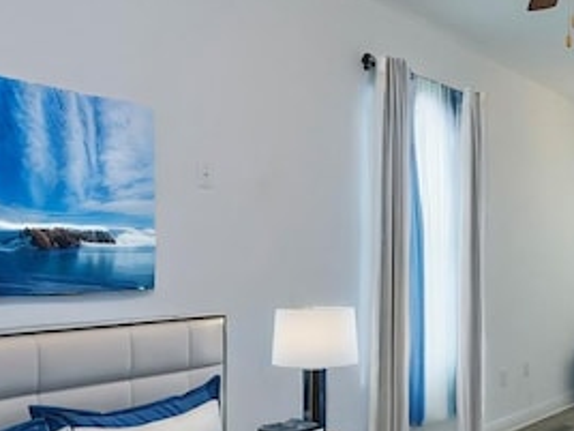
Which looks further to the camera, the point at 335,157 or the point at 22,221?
the point at 335,157

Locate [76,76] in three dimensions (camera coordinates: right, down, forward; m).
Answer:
(-0.76, -0.51, 2.95)

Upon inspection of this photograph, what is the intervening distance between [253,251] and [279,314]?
48 cm

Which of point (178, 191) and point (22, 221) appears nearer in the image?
point (22, 221)

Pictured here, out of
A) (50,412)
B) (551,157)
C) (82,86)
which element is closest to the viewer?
(50,412)

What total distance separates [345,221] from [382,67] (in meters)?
0.94

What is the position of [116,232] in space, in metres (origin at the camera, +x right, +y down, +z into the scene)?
(-0.65, 0.08, 2.99)

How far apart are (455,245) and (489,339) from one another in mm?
899

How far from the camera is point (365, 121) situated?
4.19 m

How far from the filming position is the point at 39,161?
279cm

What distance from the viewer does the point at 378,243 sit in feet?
13.4

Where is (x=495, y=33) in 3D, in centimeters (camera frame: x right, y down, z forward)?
(139, -120, 467)

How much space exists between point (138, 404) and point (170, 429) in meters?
0.35

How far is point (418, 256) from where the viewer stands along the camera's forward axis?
4.45 m

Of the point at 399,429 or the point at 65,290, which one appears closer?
the point at 65,290

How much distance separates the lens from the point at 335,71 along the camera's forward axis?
4047mm

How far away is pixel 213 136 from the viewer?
3411 mm

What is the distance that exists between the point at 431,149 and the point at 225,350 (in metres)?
2.13

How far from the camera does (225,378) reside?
3300mm

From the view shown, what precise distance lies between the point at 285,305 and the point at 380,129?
1.22m

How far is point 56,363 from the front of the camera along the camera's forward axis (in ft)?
8.65

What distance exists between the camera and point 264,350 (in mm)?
3516

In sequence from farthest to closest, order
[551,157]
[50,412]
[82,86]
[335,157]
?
[551,157] > [335,157] > [82,86] > [50,412]
